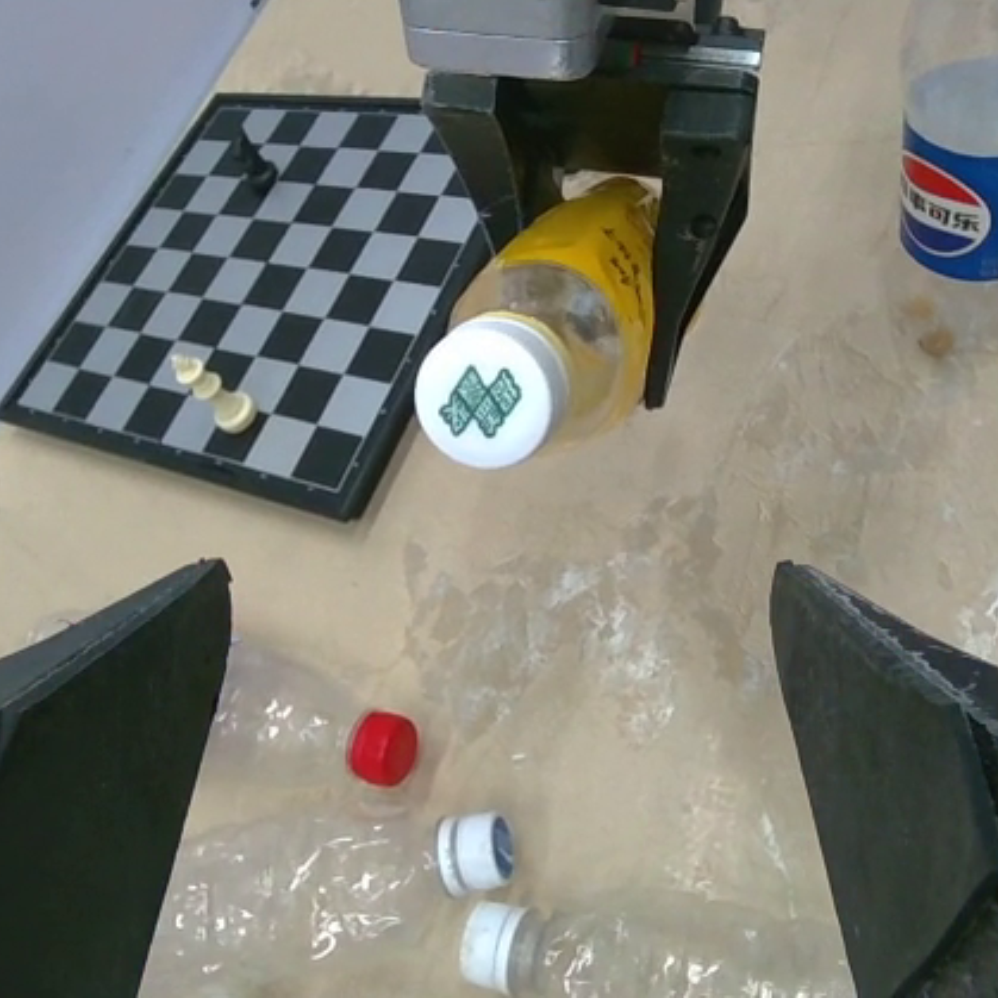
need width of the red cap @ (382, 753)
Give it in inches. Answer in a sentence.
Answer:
For the red cap @ (382, 753), the width is 1.2 inches.
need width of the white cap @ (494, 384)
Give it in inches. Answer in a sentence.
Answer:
For the white cap @ (494, 384), the width is 1.3 inches.
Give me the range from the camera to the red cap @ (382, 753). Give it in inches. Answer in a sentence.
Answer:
The range from the camera to the red cap @ (382, 753) is 16.1 inches.
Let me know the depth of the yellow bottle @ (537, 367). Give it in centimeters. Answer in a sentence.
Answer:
The camera is separated from the yellow bottle @ (537, 367) by 18.5 centimeters.
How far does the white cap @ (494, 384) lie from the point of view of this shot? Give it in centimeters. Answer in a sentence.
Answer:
The estimated depth of the white cap @ (494, 384) from the camera is 18.6 centimeters.
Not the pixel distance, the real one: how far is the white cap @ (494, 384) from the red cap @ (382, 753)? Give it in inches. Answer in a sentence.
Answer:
From the white cap @ (494, 384) to the red cap @ (382, 753) it is 10.8 inches.
